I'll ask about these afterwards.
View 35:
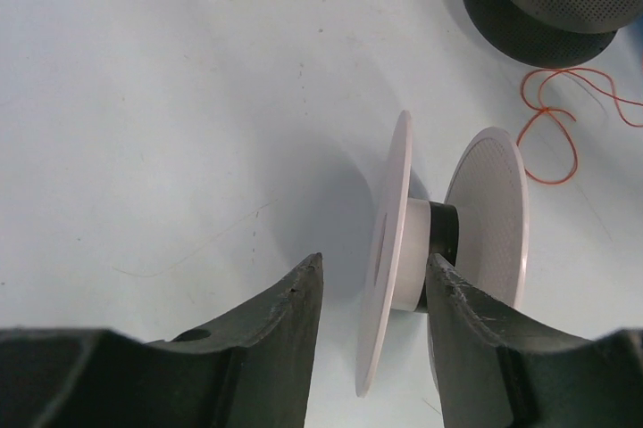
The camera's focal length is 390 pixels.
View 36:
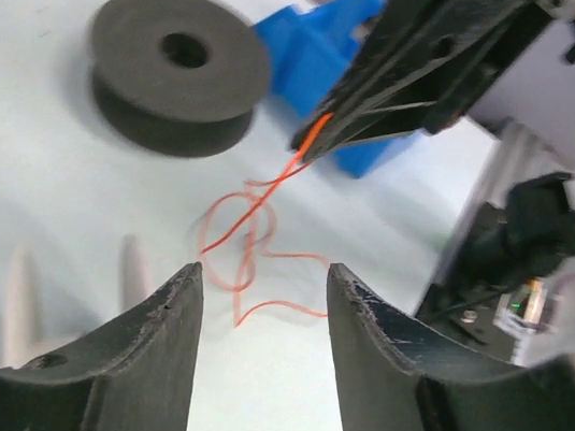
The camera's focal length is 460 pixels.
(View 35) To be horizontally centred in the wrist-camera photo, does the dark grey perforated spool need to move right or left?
Left.

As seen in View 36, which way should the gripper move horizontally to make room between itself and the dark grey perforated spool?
Right.

